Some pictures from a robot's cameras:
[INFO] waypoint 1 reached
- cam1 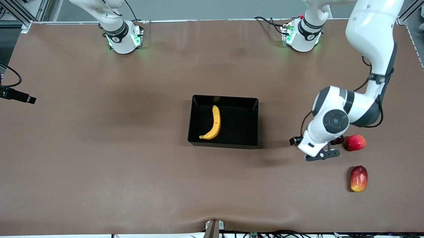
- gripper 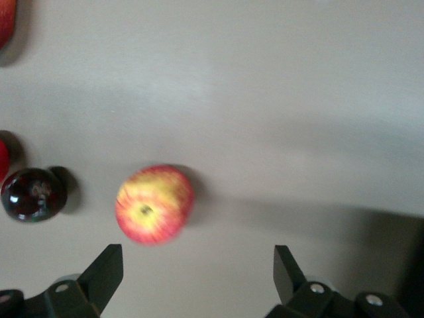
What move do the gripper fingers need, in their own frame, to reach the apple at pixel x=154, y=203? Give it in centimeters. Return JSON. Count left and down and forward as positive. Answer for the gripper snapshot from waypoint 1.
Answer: {"left_cm": 4.2, "down_cm": -2.0, "forward_cm": 6.5}
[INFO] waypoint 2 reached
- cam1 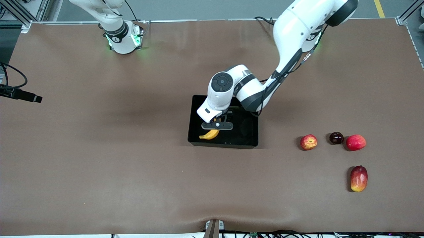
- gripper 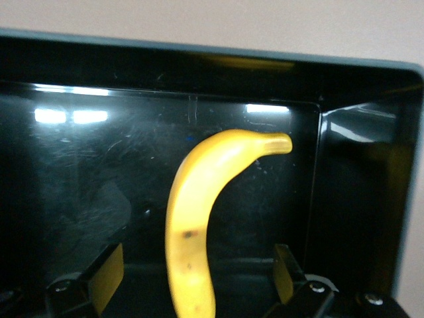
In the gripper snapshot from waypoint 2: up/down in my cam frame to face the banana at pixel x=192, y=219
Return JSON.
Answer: {"estimate": "up"}
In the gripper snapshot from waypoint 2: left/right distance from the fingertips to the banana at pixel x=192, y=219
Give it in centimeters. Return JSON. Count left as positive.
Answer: {"left_cm": 0.6}
